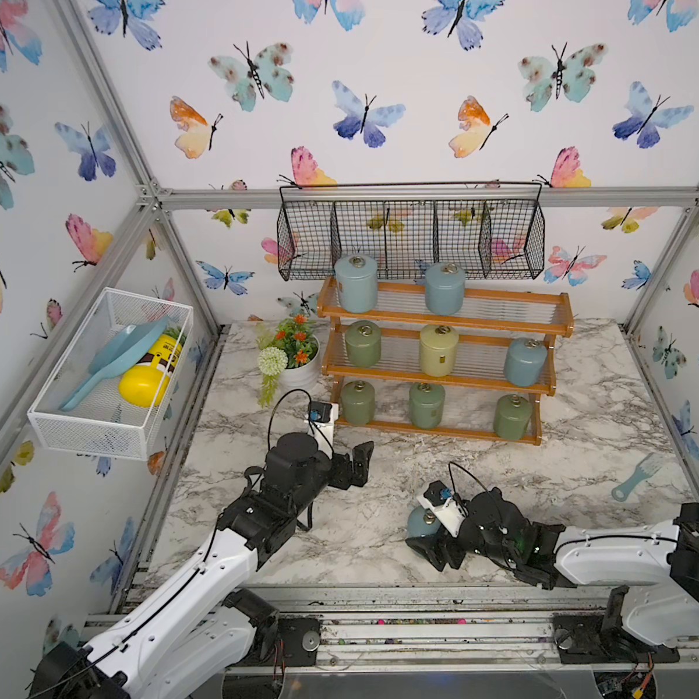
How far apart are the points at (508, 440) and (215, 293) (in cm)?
84.7
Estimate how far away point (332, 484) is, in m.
0.725
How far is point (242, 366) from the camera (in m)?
1.156
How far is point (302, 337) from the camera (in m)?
1.006
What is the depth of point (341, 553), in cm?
85.2
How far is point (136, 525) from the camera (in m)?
0.928
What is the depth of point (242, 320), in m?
1.252
